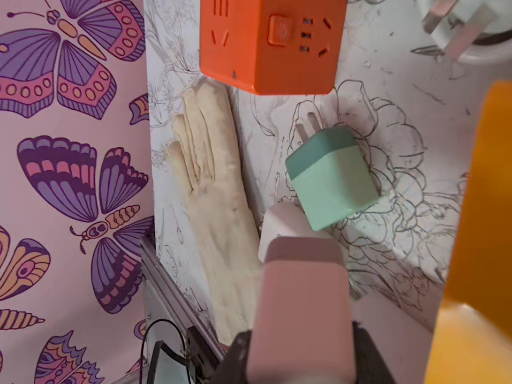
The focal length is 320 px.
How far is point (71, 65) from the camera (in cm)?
44.1
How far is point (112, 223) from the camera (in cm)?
53.8
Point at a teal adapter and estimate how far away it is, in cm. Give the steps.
Location: (327, 169)
Edge pixels: (291, 182), (360, 151)
Size in the image = √((360 - 291)² + (182 - 151)²) = 76 px
Actual size ≈ 4.4 cm
Depth = focal length · actual size / size in the image = 320 · 4.4 / 76 = 18.5 cm
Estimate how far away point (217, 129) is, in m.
0.279
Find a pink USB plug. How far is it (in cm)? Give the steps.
Location: (299, 368)
Edge pixels: (250, 345), (353, 342)
Size in the image = √((353 - 250)² + (345 - 342)²) = 103 px
Actual size ≈ 2.4 cm
Depth = focal length · actual size / size in the image = 320 · 2.4 / 103 = 7.5 cm
